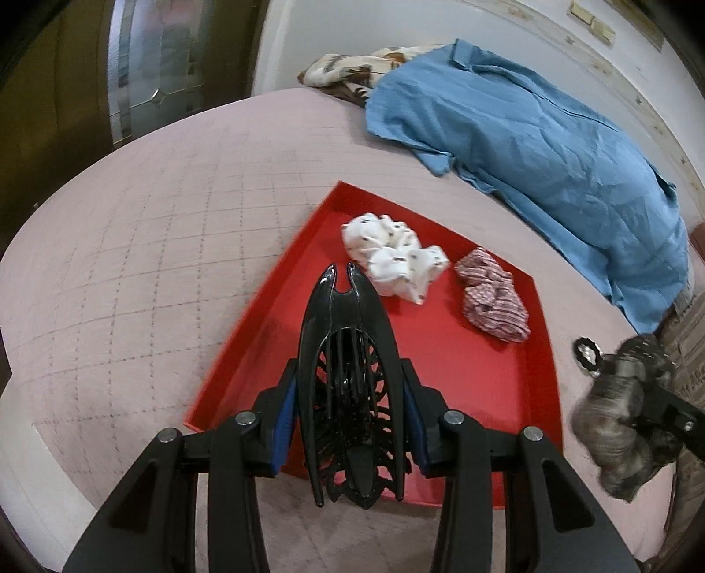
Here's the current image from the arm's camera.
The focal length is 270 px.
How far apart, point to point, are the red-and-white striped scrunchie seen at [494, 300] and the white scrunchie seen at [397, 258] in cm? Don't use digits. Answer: Ten centimetres
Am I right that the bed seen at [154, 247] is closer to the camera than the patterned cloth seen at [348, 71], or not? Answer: Yes
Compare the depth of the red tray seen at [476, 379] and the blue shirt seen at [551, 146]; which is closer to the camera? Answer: The red tray
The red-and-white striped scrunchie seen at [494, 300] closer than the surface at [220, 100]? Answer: Yes
